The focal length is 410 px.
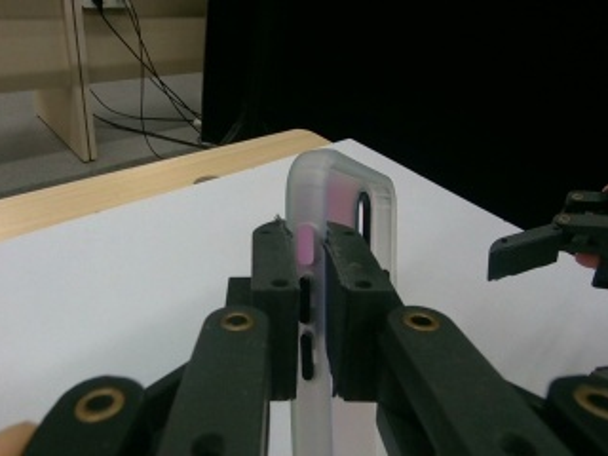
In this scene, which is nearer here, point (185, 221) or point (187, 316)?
point (187, 316)

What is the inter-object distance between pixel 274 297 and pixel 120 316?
0.859 ft

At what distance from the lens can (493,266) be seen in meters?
0.229

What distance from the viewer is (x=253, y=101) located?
1446mm

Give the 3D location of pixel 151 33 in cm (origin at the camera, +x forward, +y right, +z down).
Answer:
(152.1, -58.3, -74.3)

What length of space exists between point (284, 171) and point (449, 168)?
74.4cm

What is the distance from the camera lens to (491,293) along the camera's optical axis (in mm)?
407

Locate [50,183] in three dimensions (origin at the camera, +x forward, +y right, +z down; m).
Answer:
(1.493, -0.969, -0.171)

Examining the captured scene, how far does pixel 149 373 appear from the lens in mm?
266

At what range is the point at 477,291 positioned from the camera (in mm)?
406

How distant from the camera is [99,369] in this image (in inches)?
10.22

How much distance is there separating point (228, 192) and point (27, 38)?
1.286m

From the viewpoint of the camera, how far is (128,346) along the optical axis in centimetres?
27.8

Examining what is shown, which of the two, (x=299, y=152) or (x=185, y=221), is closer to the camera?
(x=185, y=221)

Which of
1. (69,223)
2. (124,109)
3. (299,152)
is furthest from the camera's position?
(124,109)

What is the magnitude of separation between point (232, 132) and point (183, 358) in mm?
1330

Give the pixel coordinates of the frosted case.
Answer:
(342, 194)

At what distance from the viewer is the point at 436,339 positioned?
67 millimetres
